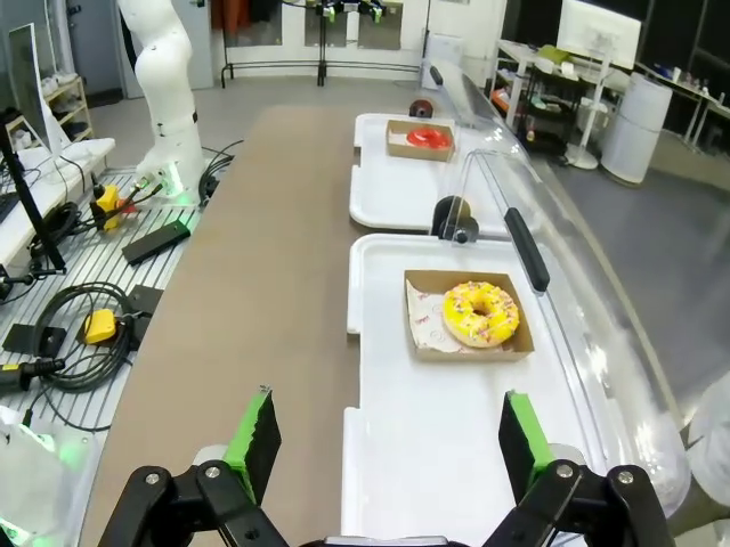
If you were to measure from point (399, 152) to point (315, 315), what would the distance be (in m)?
0.446

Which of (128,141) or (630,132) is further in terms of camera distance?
(128,141)

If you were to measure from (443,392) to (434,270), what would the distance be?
0.165 m

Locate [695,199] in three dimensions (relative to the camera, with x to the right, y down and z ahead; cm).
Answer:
(293.9, -74.8, 279.1)

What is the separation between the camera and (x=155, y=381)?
1.380 feet

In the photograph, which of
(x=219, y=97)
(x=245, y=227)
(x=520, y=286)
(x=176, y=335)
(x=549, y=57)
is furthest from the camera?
(x=219, y=97)

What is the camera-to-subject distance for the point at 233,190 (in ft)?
2.327

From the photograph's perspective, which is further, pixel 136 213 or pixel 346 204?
pixel 136 213

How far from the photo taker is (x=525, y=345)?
447mm

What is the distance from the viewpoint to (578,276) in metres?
0.291

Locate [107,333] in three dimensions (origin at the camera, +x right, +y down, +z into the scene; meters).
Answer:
(-0.433, 0.083, 0.598)

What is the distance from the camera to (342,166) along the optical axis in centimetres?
78.9

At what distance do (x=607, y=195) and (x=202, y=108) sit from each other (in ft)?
11.047

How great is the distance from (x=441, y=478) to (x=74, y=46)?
5.580 meters

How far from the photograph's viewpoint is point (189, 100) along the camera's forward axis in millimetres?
830

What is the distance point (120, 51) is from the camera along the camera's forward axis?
3.573 meters

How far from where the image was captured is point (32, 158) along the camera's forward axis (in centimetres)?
98.7

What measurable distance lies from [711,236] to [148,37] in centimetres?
360.5

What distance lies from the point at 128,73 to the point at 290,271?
15.334ft

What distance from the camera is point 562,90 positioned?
2.724 m

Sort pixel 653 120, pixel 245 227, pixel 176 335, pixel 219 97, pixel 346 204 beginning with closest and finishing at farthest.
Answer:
pixel 176 335 → pixel 245 227 → pixel 346 204 → pixel 653 120 → pixel 219 97

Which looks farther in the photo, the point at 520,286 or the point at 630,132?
the point at 630,132

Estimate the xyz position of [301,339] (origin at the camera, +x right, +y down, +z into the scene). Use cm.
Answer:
(-7.5, 6.5, 48.1)
